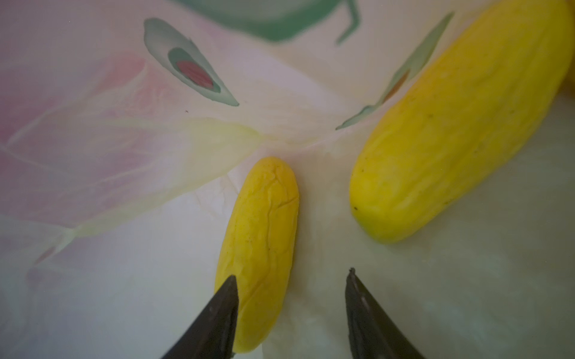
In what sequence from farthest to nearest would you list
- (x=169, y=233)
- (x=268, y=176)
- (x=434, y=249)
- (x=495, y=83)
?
(x=169, y=233), (x=268, y=176), (x=434, y=249), (x=495, y=83)

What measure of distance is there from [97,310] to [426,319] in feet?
1.280

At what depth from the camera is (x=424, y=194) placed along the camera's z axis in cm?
9.3

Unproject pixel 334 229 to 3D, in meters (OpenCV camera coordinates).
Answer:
(0.032, 0.038, 0.145)

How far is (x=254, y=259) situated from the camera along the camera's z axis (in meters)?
0.120

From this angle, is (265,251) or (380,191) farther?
(265,251)

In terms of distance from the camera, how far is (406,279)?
112 millimetres

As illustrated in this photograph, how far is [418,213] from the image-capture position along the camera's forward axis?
0.097 meters

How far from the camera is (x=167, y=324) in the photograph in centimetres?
19.8

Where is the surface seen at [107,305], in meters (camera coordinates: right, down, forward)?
(-0.241, 0.165, 0.267)

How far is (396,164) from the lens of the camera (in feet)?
0.318

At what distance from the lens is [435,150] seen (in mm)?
89

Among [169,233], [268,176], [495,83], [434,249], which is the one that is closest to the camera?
[495,83]

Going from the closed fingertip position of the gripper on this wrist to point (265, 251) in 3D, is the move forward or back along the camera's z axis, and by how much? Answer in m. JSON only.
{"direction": "forward", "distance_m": 0.028}

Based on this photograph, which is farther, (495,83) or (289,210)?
(289,210)

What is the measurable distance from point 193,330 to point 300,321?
9.1 cm

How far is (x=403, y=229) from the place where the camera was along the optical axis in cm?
10.2

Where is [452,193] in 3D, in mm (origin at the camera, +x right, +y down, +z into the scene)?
(75, 9, 93)

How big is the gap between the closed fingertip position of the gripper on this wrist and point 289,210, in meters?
0.052

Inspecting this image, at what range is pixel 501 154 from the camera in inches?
3.34

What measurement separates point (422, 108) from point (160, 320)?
0.914 ft

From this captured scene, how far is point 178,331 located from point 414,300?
0.665 ft

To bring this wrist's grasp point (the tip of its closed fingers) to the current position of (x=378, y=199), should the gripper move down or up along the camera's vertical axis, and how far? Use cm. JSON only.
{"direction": "up", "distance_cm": 3.7}

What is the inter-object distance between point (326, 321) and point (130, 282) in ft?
0.883

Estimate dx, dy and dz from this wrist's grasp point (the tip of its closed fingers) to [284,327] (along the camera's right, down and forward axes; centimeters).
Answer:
(-0.3, 4.9, 4.3)

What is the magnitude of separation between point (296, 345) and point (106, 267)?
0.340m

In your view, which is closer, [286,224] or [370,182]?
[370,182]
